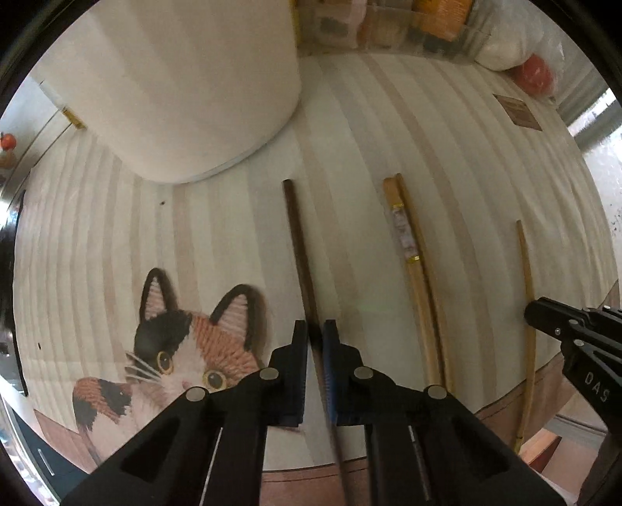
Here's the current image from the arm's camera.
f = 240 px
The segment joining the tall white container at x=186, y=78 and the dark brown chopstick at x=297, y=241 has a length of 4 inches.
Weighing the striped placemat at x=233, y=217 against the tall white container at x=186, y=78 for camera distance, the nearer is the tall white container.
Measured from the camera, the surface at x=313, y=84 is 6 inches away.
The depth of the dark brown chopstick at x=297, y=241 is 5 inches.
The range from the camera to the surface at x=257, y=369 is 5 inches.
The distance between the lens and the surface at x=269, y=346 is 5 inches.
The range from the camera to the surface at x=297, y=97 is 6 inches.
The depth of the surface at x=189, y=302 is 5 inches.
